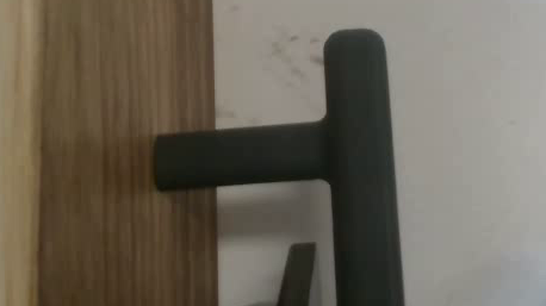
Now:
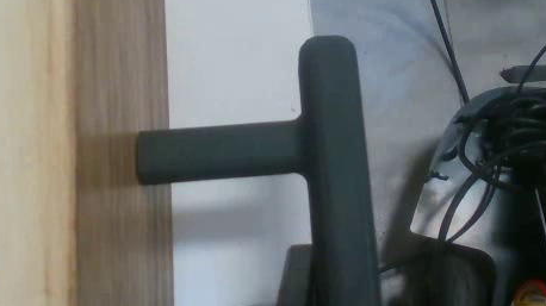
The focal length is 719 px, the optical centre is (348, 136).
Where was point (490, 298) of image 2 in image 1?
out of view
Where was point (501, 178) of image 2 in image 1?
out of view
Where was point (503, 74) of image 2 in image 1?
out of view
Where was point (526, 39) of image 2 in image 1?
out of view
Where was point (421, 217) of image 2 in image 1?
out of view
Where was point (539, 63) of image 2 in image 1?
out of view
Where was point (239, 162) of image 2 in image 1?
moved
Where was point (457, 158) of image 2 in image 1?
out of view
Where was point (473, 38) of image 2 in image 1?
out of view
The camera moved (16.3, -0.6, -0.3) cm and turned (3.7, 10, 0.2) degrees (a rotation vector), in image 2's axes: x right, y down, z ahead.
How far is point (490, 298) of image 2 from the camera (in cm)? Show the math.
Match in image 1: out of view, so can't triangulate
Depth by eye: about 63.8 cm
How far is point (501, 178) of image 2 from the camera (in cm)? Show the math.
Match in image 1: out of view, so can't triangulate
Depth by eye: about 65.5 cm
